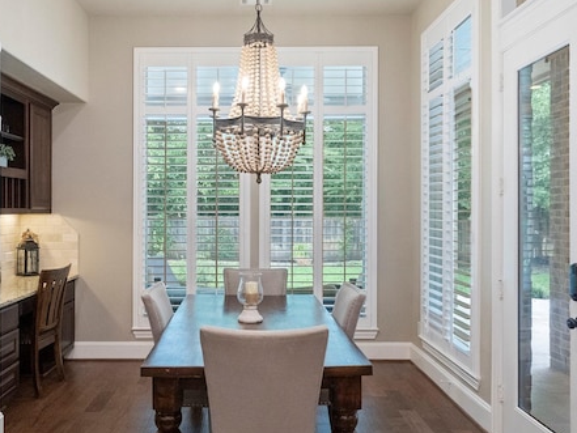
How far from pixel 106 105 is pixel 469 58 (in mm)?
3100

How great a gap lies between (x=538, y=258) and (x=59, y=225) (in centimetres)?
390

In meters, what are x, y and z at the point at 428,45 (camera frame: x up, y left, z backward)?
(1.42, -1.15, -4.63)

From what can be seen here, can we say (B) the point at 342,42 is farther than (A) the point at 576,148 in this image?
Yes

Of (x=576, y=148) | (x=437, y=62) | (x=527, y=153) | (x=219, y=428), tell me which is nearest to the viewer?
(x=219, y=428)

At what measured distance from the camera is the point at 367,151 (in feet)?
16.7

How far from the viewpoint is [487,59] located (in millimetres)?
3550

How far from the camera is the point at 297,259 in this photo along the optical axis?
506 cm

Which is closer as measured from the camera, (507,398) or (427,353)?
(507,398)

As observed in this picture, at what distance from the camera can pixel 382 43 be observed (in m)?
5.09

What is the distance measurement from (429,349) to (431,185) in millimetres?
1357

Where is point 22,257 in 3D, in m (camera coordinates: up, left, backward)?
(-0.36, 2.37, -4.72)

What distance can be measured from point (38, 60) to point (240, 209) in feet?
6.92

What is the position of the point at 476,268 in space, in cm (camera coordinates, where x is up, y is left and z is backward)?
(-34, -123, -372)

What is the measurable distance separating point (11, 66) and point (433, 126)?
3223 millimetres

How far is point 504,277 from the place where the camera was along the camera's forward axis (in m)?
3.32

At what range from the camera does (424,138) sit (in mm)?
4711

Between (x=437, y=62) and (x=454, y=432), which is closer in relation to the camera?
(x=454, y=432)

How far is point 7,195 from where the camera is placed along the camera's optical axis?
13.7 ft

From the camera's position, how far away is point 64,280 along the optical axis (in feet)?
13.5

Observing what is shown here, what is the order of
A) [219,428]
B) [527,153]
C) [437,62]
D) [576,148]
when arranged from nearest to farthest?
[219,428]
[576,148]
[527,153]
[437,62]

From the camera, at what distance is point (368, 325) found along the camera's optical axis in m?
5.12

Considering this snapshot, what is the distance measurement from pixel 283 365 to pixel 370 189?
3182 millimetres
